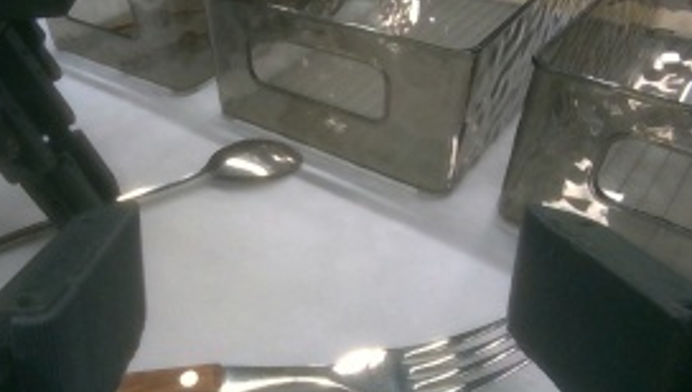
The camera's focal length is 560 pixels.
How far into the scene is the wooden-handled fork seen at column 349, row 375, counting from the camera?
198 mm
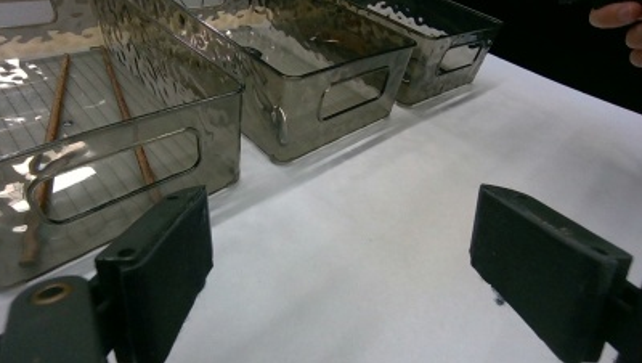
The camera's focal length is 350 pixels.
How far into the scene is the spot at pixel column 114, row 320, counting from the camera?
65 mm
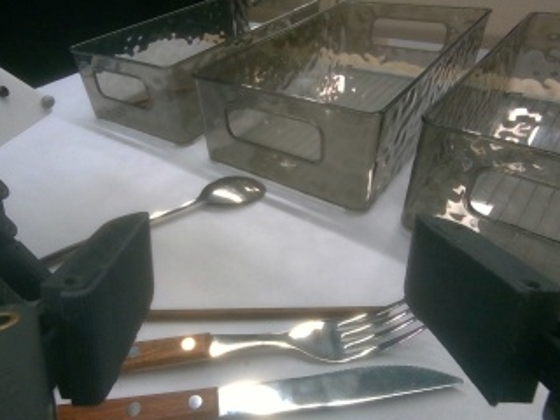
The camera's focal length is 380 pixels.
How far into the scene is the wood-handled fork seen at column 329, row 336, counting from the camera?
198 mm
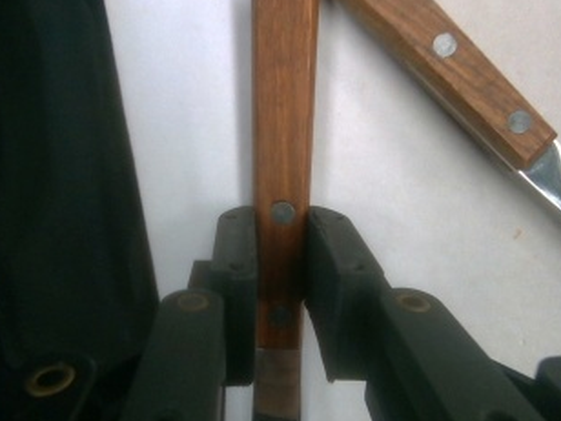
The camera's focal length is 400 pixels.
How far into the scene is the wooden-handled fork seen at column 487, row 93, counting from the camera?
104 mm
